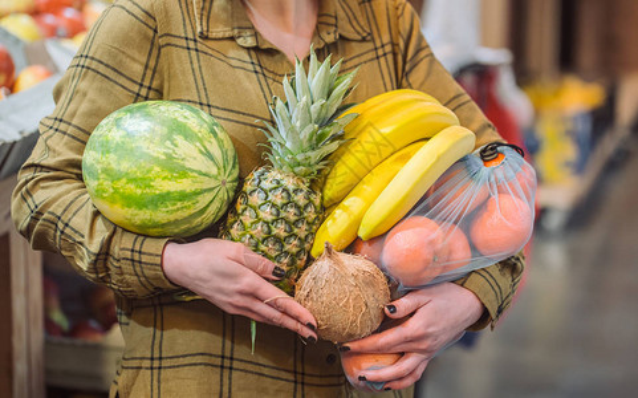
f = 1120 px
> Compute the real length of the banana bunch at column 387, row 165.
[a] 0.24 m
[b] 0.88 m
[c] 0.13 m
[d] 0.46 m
a
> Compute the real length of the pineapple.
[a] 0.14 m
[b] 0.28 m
b
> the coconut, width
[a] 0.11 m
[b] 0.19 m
a
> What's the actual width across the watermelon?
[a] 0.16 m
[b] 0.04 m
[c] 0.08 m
a
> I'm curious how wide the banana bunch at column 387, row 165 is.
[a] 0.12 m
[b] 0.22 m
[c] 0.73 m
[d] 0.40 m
a
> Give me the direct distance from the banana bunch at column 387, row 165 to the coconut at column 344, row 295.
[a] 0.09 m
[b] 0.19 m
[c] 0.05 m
b
